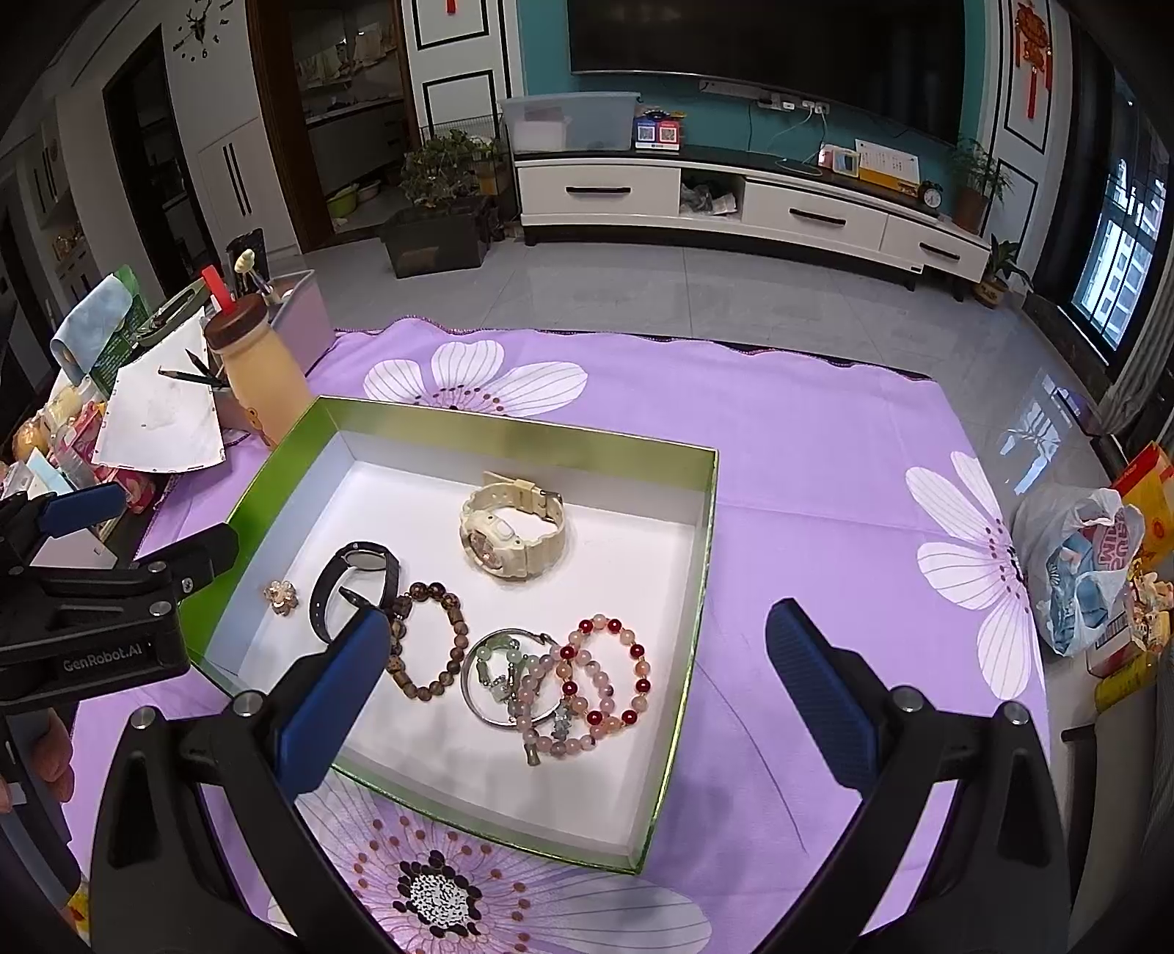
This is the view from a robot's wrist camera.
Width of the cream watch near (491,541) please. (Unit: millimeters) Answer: I'd say 62 millimeters.
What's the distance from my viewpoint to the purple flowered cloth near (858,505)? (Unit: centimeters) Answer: Approximately 29.1 centimeters.
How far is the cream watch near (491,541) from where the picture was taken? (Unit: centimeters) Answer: 24.5 centimeters.
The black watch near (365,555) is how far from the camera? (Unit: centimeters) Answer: Depth: 25.8 centimeters.
